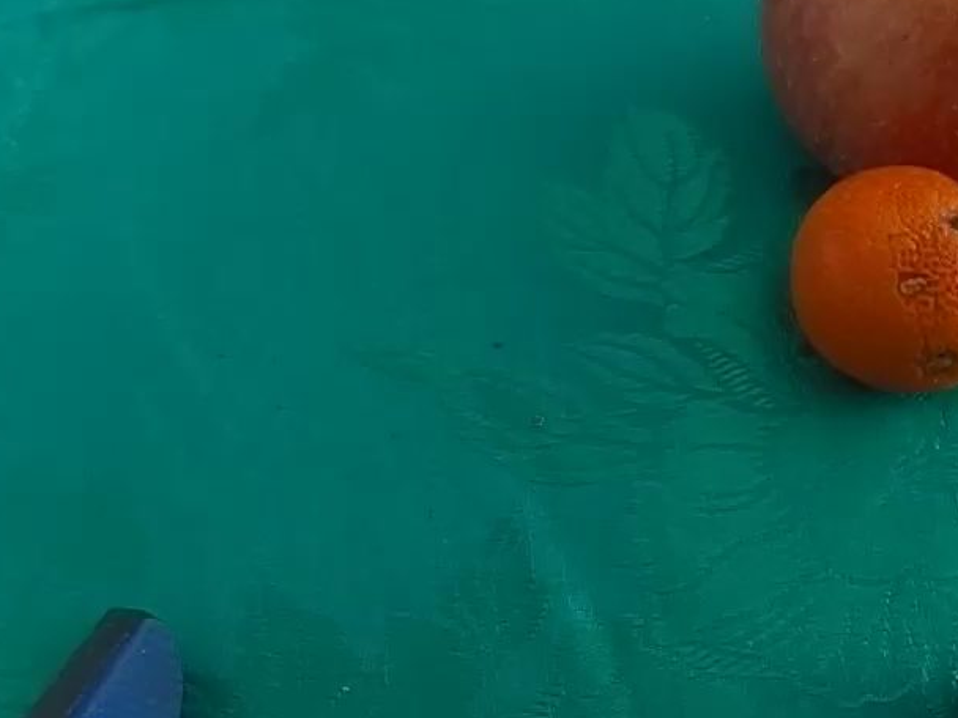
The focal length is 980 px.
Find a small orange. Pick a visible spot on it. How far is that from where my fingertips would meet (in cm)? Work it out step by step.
Where the fingertips would meet: pixel (572, 607), depth ~ 13.1 cm
Small orange: pixel (905, 279), depth ~ 12.1 cm
Ahead = object depth - fingertip depth = 12.1 - 13.1 = -1.0 cm
Right of the fingertips ~ 4.3 cm
Down from the fingertips ~ -4.4 cm
Straight-line distance = sqrt(ahead**2 + right**2 + down**2) = sqrt((-1.0)**2 + 4.3**2 + (-4.4)**2) = 6.2 cm
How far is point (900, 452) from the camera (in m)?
0.131
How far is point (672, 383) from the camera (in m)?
0.138
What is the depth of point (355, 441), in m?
0.133
